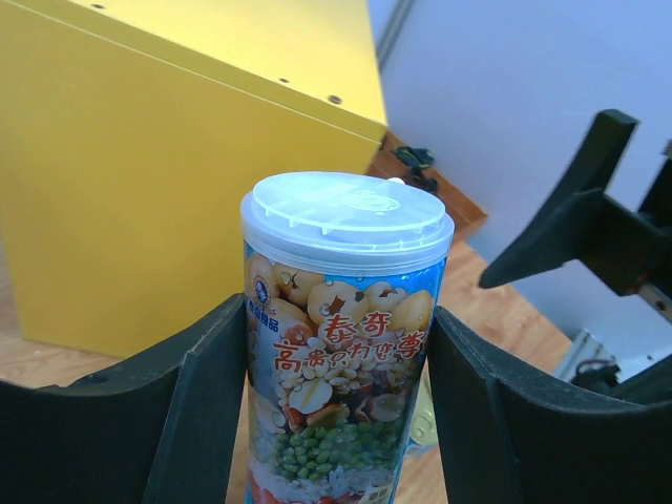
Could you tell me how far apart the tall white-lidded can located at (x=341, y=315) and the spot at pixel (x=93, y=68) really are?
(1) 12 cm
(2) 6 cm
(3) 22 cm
3

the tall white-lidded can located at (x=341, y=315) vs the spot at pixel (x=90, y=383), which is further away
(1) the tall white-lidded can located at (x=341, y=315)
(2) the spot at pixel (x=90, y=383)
1

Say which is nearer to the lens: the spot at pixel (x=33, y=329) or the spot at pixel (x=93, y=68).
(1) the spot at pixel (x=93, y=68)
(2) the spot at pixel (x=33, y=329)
1

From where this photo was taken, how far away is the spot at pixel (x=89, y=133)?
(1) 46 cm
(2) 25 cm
2

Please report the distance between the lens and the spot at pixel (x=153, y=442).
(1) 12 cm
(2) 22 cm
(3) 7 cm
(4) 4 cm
3

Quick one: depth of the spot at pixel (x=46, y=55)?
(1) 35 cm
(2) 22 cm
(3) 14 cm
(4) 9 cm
2

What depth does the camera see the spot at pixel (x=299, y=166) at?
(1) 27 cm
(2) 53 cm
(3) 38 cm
1

